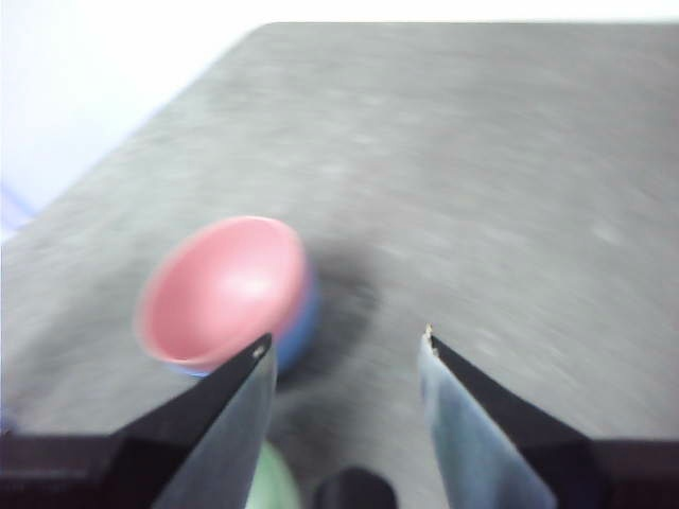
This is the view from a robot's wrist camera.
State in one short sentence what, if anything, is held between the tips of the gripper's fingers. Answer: Nothing is visible between the fingertips, which are apart.
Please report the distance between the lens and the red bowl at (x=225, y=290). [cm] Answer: 46.7
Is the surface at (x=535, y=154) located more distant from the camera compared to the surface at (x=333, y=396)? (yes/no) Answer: yes
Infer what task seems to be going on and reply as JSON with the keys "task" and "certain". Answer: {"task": "stacking or nesting bowls", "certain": false}
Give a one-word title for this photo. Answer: Bowls
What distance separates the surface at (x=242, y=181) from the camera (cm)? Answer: 64.9
